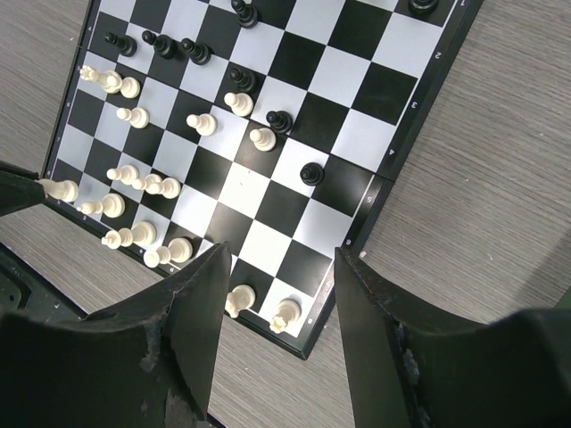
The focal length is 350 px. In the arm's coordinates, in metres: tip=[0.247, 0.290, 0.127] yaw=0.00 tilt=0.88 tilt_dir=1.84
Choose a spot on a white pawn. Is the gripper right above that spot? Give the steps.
White pawn: pixel (241, 102)
Going straight down, the gripper lands at: (325, 235)
Gap right in the picture ~ -0.055 m
Gap up in the picture ~ 0.090 m
Picture right, in the arm's axes = (cos(yaw), sin(yaw)) = (cos(0.00), sin(0.00)) = (1.000, 0.000)
Picture up, in the arm's axes = (-sin(yaw), cos(yaw)) = (0.000, 1.000)
Move = gap right * picture right + gap up * picture up = -0.055 * (1.000, 0.000) + 0.090 * (0.000, 1.000) = (-0.055, 0.090) m
New position = tip + move = (0.247, 0.290) + (-0.055, 0.090) = (0.192, 0.380) m
Length of the move = sqrt((-0.055)**2 + 0.090**2) = 0.105 m
Lined up (within 0.02 m)? 0.105 >= 0.02, so no
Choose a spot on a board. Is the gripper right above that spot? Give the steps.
Board: pixel (355, 69)
Going straight down, the gripper lands at: (325, 235)
Gap right in the picture ~ 0.020 m
Gap up in the picture ~ 0.108 m
Picture right, in the arm's axes = (cos(yaw), sin(yaw)) = (cos(0.00), sin(0.00)) = (1.000, 0.000)
Picture up, in the arm's axes = (-sin(yaw), cos(yaw)) = (0.000, 1.000)
Move = gap right * picture right + gap up * picture up = 0.020 * (1.000, 0.000) + 0.108 * (0.000, 1.000) = (0.020, 0.108) m
New position = tip + move = (0.247, 0.290) + (0.020, 0.108) = (0.267, 0.398) m
Length of the move = sqrt(0.020**2 + 0.108**2) = 0.110 m
Lined up (within 0.02 m)? 0.110 >= 0.02, so no
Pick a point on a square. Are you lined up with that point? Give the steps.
Square: pixel (244, 187)
Going straight down, the gripper lands at: (325, 235)
Gap right in the picture ~ -0.058 m
Gap up in the picture ~ 0.033 m
Picture right, in the arm's axes = (cos(yaw), sin(yaw)) = (cos(0.00), sin(0.00)) = (1.000, 0.000)
Picture up, in the arm's axes = (-sin(yaw), cos(yaw)) = (0.000, 1.000)
Move = gap right * picture right + gap up * picture up = -0.058 * (1.000, 0.000) + 0.033 * (0.000, 1.000) = (-0.058, 0.033) m
New position = tip + move = (0.247, 0.290) + (-0.058, 0.033) = (0.189, 0.323) m
Length of the move = sqrt((-0.058)**2 + 0.033**2) = 0.067 m
Lined up (within 0.02 m)? 0.067 >= 0.02, so no
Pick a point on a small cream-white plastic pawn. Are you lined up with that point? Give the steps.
Small cream-white plastic pawn: pixel (241, 299)
Going straight down, the gripper lands at: (325, 235)
Gap right in the picture ~ -0.056 m
Gap up in the picture ~ -0.045 m
Picture right, in the arm's axes = (cos(yaw), sin(yaw)) = (cos(0.00), sin(0.00)) = (1.000, 0.000)
Picture up, in the arm's axes = (-sin(yaw), cos(yaw)) = (0.000, 1.000)
Move = gap right * picture right + gap up * picture up = -0.056 * (1.000, 0.000) + (-0.045) * (0.000, 1.000) = (-0.056, -0.045) m
New position = tip + move = (0.247, 0.290) + (-0.056, -0.045) = (0.191, 0.245) m
Length of the move = sqrt((-0.056)**2 + (-0.045)**2) = 0.072 m
Lined up (within 0.02 m)? 0.072 >= 0.02, so no
